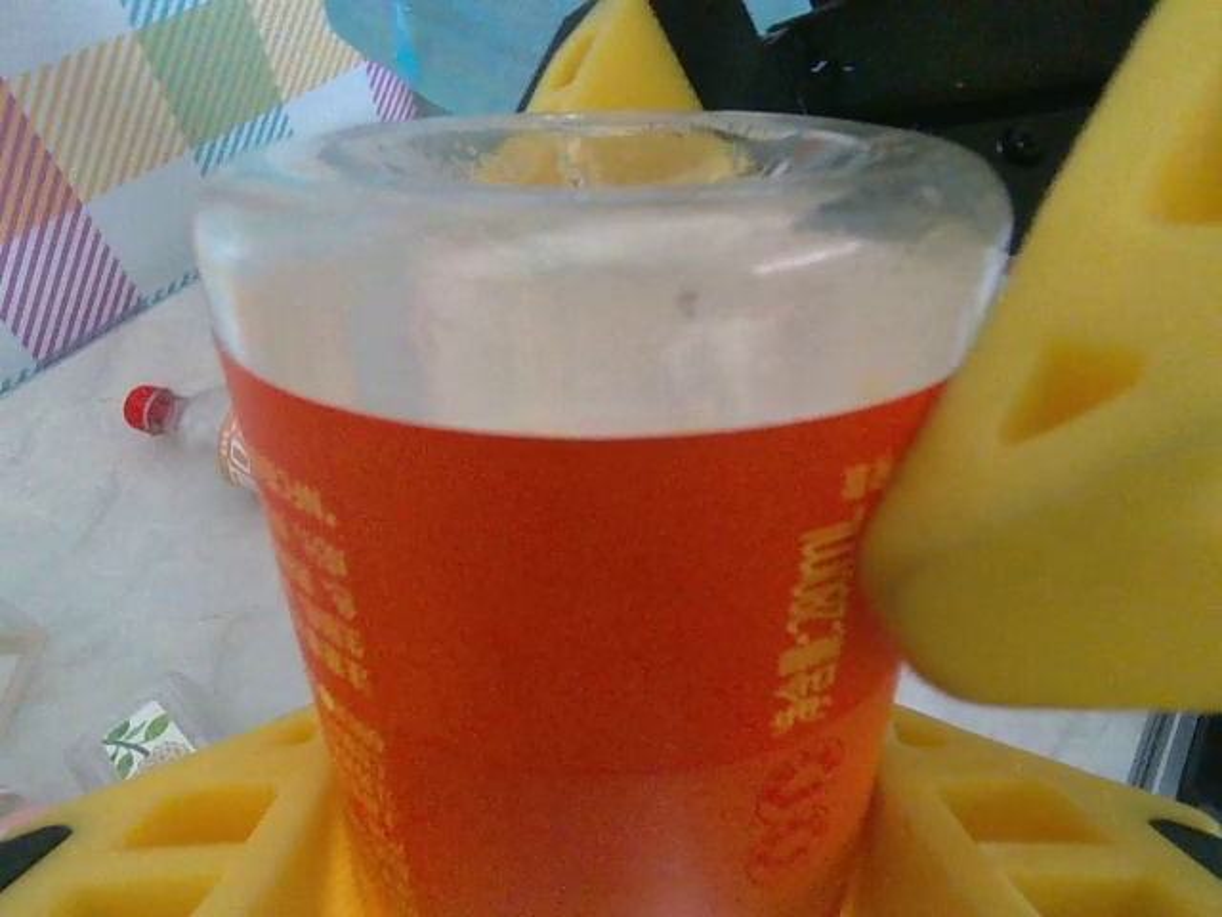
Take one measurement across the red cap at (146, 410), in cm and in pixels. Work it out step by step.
Real size ~ 2.9 cm
Edges: (140, 430), (155, 387)
Size in the image = sqrt((155 - 140)**2 + (430 - 387)**2) = 46 px
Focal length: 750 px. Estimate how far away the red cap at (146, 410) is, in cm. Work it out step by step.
Distance = focal length * real size / size in the image = 750 * 2.9 / 46 = 47.3 cm
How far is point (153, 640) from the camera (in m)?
0.420
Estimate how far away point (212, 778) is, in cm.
7.1
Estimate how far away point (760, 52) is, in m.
0.118
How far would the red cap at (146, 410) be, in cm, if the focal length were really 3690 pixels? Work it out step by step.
Distance = focal length * real size / size in the image = 3690 * 2.9 / 46 = 232.6 cm
